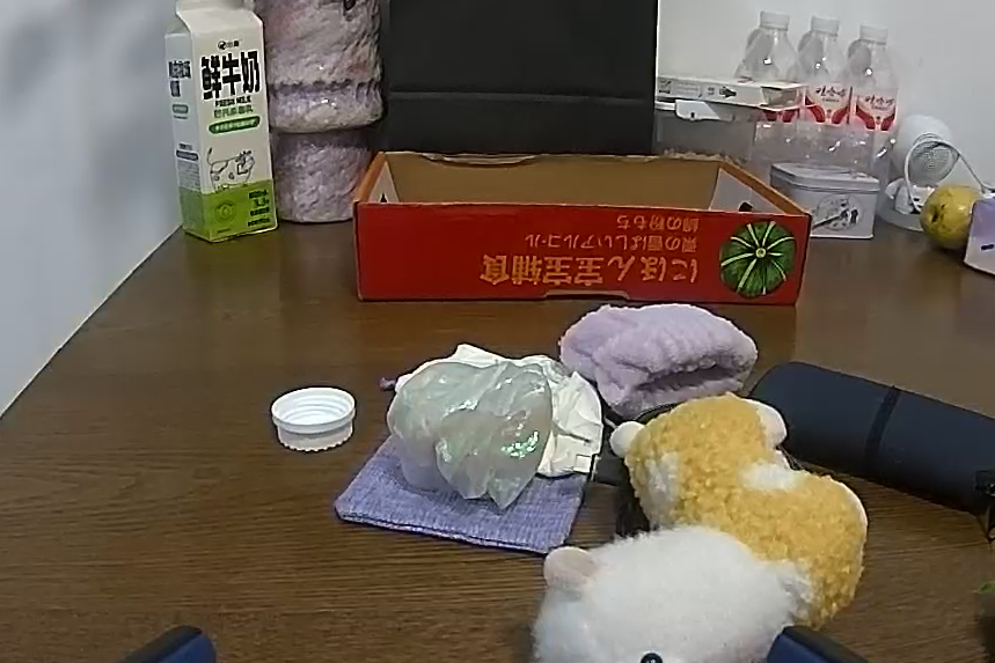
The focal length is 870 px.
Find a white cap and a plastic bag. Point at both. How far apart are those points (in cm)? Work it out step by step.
White cap: at (313, 419), depth ≈ 40.8 cm
Plastic bag: at (468, 429), depth ≈ 33.9 cm
Gap across the image ≈ 7.6 cm
Depth gap = 40.8 - 33.9 = 6.9 cm
Straight-line distance = √(gap across the image² + depth gap²) = √(7.6² + 6.9²) = 10.3 cm
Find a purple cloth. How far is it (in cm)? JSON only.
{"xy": [667, 352], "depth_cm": 40.9}
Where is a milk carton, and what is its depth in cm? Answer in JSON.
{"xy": [217, 43], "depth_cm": 69.2}
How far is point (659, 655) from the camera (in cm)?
24.3
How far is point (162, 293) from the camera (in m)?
0.631
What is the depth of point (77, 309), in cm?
96.0
